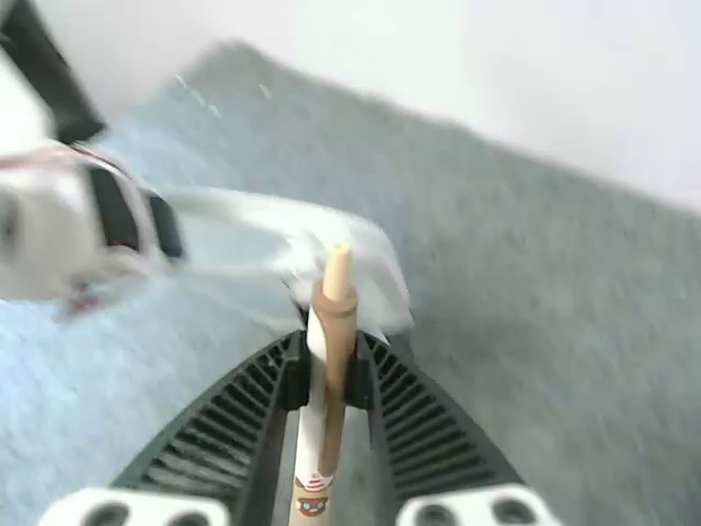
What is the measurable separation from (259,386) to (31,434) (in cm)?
41.6

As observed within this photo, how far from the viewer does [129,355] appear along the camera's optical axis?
0.45 meters

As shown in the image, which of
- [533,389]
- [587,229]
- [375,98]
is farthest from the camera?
[375,98]

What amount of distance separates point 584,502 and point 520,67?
1.153ft

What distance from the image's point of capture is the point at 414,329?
0.43 meters

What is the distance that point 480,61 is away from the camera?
0.46m

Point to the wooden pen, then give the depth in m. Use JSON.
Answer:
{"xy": [331, 297], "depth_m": 0.122}

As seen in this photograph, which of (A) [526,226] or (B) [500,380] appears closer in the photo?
(B) [500,380]

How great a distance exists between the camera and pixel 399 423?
0.324 ft

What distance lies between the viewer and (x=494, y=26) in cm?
43.0

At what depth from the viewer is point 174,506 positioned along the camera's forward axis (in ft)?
0.25

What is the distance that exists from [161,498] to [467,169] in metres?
0.52

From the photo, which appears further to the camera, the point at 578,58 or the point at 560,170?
the point at 560,170

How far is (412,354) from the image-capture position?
1.367 ft

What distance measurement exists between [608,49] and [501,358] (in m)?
0.26

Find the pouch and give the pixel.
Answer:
(275, 236)

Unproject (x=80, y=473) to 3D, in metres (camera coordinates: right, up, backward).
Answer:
(-0.220, -0.165, -0.388)

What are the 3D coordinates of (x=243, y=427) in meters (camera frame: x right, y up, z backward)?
(-0.023, -0.032, -0.096)

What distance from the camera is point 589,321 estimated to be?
0.42 m
